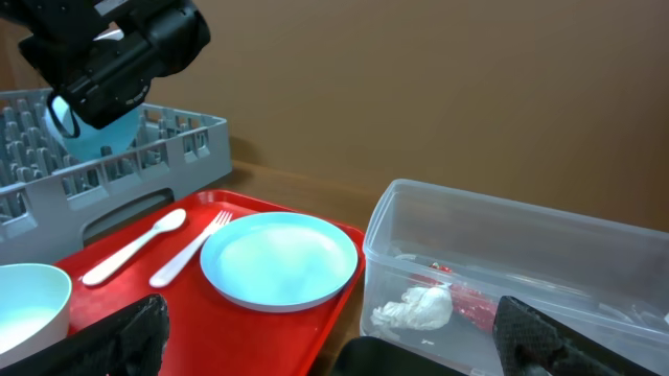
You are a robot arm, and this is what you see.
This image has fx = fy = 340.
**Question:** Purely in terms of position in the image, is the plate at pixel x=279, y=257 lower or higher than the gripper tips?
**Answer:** Higher.

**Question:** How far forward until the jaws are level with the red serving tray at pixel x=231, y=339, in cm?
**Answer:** 14.8 centimetres.

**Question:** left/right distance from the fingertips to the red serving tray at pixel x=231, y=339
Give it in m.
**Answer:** Left by 0.091 metres.

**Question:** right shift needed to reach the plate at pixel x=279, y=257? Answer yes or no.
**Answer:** No.

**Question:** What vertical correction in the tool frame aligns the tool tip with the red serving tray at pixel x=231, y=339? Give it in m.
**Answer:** Down by 0.182 metres.

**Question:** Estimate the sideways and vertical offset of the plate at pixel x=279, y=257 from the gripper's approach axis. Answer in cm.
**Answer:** Left by 6.6 centimetres and down by 18.3 centimetres.

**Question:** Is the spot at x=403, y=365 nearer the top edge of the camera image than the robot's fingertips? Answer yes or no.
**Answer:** No.

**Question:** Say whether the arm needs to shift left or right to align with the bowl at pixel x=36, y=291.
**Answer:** Left.

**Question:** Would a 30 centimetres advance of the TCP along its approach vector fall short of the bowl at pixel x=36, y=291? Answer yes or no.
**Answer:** No.

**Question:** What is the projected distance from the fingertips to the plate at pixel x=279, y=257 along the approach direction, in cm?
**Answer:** 27.3 centimetres.

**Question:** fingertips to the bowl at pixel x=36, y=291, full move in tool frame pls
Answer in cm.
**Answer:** Left by 26.5 centimetres, down by 13.9 centimetres and forward by 16.0 centimetres.

